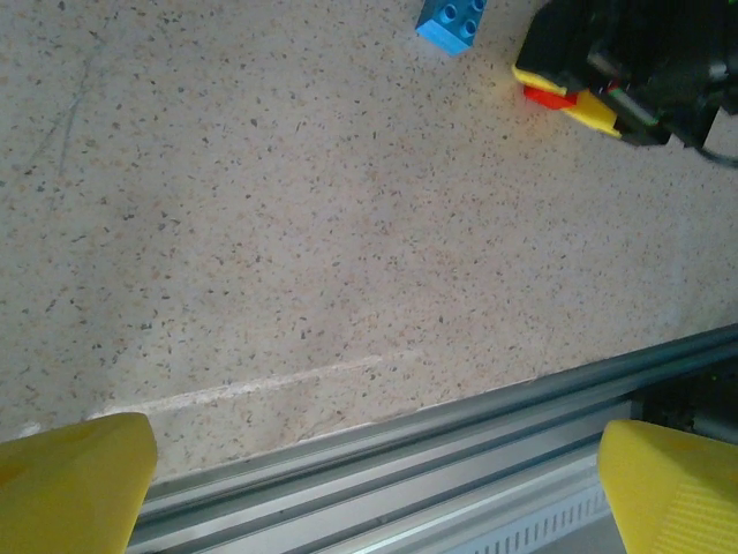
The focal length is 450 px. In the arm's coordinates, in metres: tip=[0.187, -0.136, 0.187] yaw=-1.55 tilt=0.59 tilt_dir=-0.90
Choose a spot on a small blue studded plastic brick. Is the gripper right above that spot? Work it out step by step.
Small blue studded plastic brick: pixel (450, 22)
Spot straight below the gripper: (225, 302)
Offset right in the image ~ 0.129 m
Offset up in the image ~ 0.161 m
Image right, in the arm's axes = (cos(yaw), sin(yaw)) = (cos(-1.55), sin(-1.55)) = (0.021, -1.000)
Image up, in the arm's axes = (-sin(yaw), cos(yaw)) = (1.000, 0.021)
Move = offset right * image right + offset up * image up = 0.129 * (0.021, -1.000) + 0.161 * (1.000, 0.021) = (0.164, -0.126) m
New position = tip + move = (0.187, -0.136) + (0.164, -0.126) = (0.351, -0.262) m
Length of the move = sqrt(0.164**2 + (-0.126)**2) = 0.207 m
Lined up (within 0.02 m)? 0.207 >= 0.02, so no
